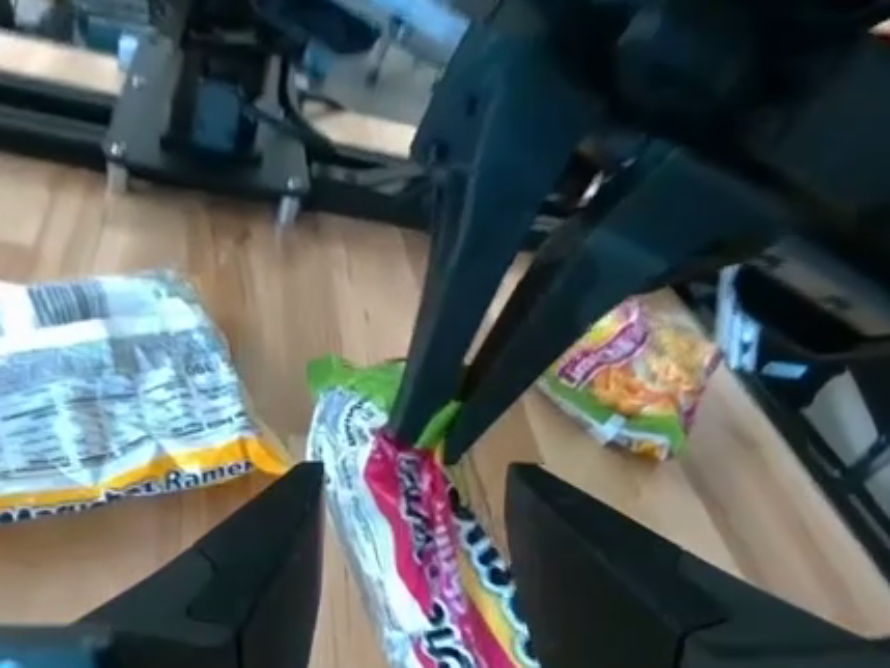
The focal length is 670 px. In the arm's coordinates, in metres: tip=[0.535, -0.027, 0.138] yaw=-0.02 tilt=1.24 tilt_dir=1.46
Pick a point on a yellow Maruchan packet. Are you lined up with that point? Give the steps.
Yellow Maruchan packet: at (75, 403)
Where the gripper would land, going straight down: below the image
Error right in the image ~ -0.092 m
Error up in the image ~ 0.112 m
Image right, in the arm's axes = (cos(yaw), sin(yaw)) = (cos(-0.02), sin(-0.02)) = (1.000, -0.020)
Image up, in the arm's axes = (-sin(yaw), cos(yaw)) = (0.020, 1.000)
Move = error right * image right + error up * image up = -0.092 * (1.000, -0.020) + 0.112 * (0.020, 1.000) = (-0.090, 0.114) m
Goal = tip + move = (0.535, -0.027) + (-0.090, 0.114) = (0.445, 0.087) m
Distance to move = sqrt((-0.090)**2 + 0.114**2) = 0.145 m
Lined up (within 0.02 m)? 0.145 >= 0.02, so no
